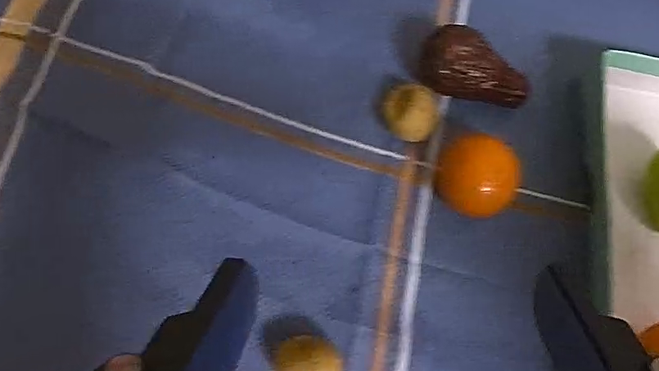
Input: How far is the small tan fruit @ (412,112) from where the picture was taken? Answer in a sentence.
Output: The range from the camera to the small tan fruit @ (412,112) is 8.3in.
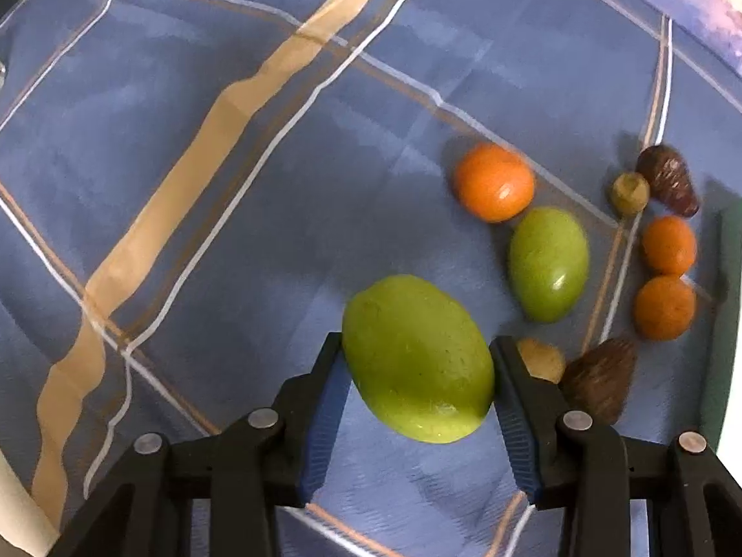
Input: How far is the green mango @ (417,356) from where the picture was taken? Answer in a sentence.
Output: The range from the camera to the green mango @ (417,356) is 3.6in.
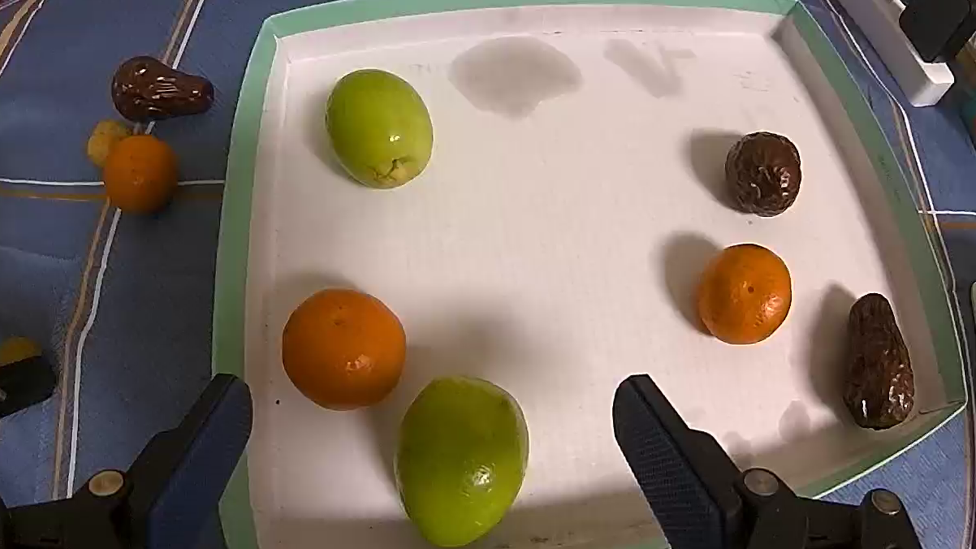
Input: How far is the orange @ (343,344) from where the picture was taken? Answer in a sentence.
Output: The range from the camera to the orange @ (343,344) is 5.4in.
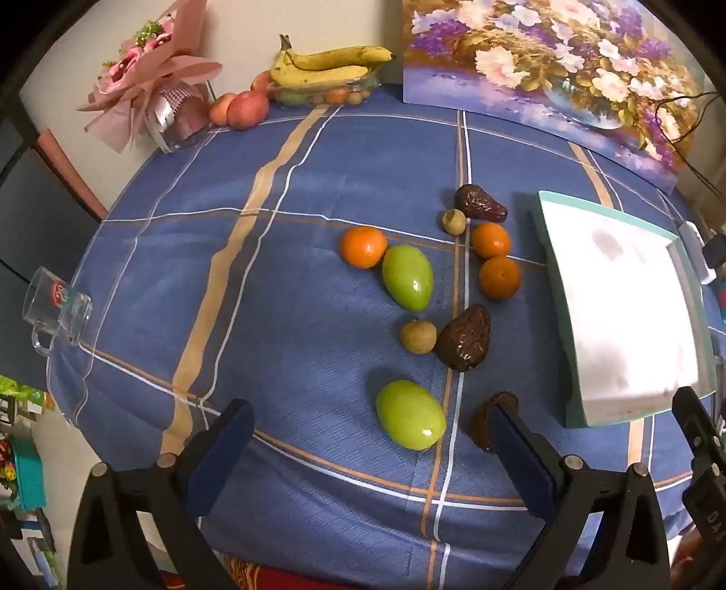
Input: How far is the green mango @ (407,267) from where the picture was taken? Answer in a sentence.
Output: The range from the camera to the green mango @ (407,267) is 7.8in.
